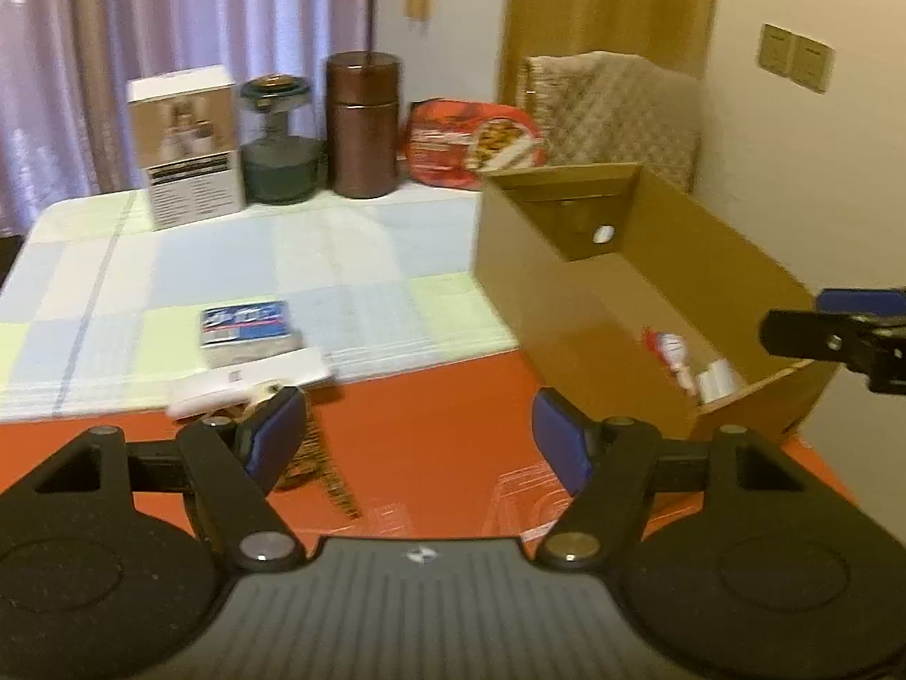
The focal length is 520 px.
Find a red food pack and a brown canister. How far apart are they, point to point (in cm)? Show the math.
Red food pack: at (473, 144), depth ≈ 73.9 cm
Brown canister: at (363, 123), depth ≈ 67.6 cm
Offset across the image ≈ 15.3 cm
Depth offset = 73.9 - 67.6 = 6.3 cm
Straight-line distance = sqrt(offset across the image^2 + depth offset^2) = sqrt(15.3^2 + 6.3^2) = 16.5 cm
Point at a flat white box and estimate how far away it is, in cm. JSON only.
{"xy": [246, 382], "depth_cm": 40.2}
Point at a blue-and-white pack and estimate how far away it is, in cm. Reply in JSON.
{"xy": [250, 324], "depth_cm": 43.4}
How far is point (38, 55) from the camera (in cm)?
111.7
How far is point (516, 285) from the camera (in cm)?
47.8
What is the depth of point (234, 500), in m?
0.071
